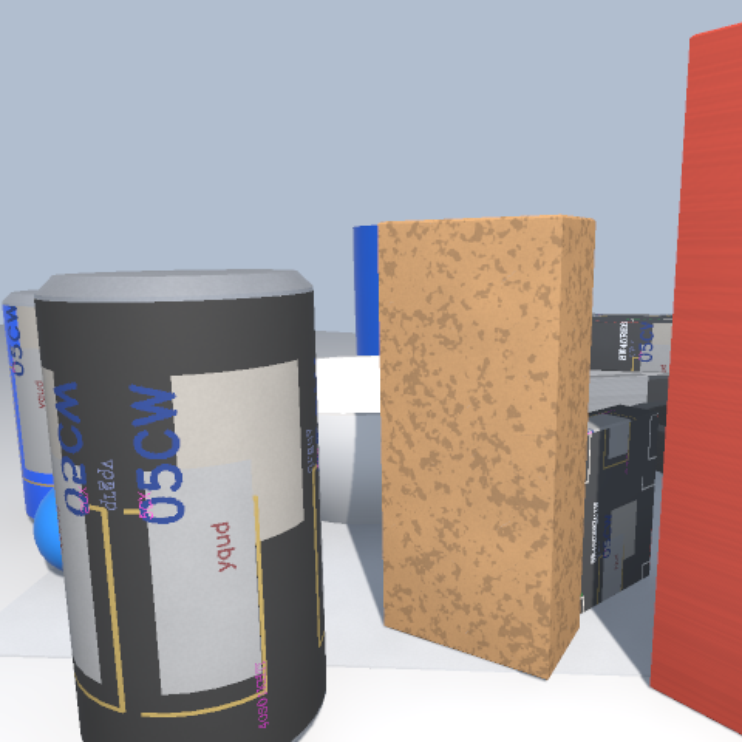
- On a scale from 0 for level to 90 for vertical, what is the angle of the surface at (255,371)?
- 90 degrees
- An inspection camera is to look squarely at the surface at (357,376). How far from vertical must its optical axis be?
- 69 degrees
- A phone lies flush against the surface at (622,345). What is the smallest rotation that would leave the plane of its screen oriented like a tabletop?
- 90 degrees
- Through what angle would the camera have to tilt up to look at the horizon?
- 10 degrees
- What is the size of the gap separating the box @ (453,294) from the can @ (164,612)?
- 3 cm
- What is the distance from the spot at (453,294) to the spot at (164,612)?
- 11 cm
